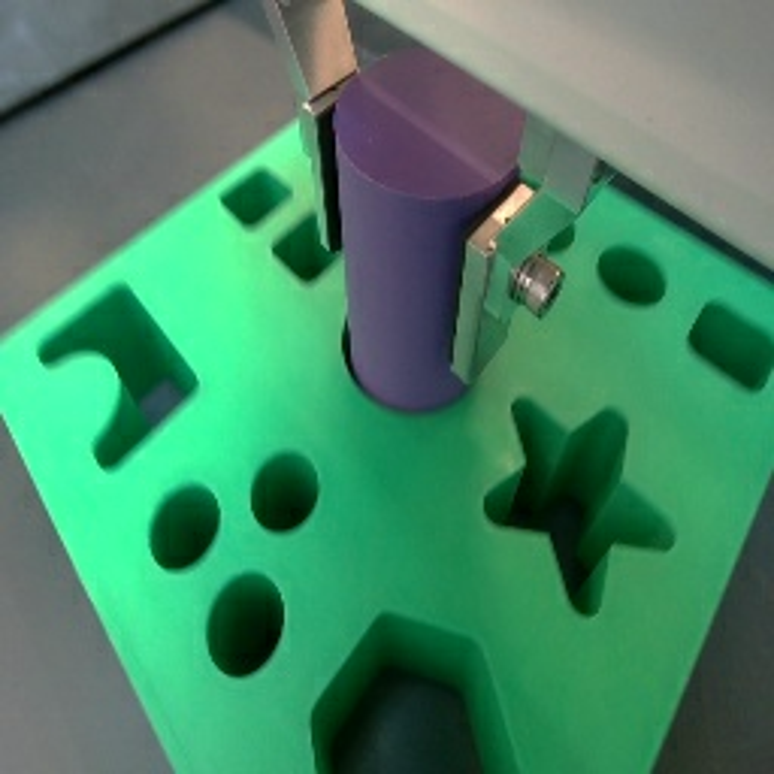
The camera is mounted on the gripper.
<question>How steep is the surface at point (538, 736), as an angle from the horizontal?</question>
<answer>0 deg.</answer>
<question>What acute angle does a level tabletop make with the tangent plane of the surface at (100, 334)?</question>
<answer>88 deg.</answer>
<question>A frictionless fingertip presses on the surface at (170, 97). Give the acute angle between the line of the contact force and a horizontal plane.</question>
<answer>90 deg.</answer>
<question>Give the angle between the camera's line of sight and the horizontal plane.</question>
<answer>54 deg.</answer>
